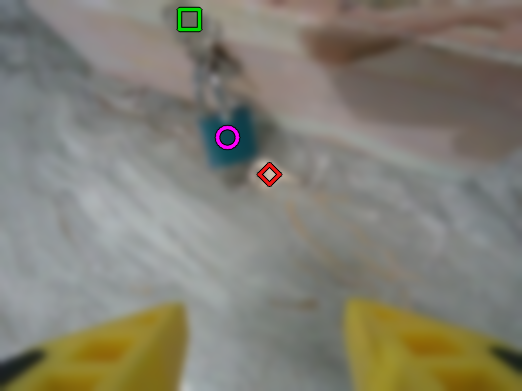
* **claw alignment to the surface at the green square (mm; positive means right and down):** [-25, -80]
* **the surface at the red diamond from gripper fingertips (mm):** 88
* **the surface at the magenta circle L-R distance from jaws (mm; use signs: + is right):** -17
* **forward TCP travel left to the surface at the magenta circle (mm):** 77
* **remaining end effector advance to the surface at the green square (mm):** 49
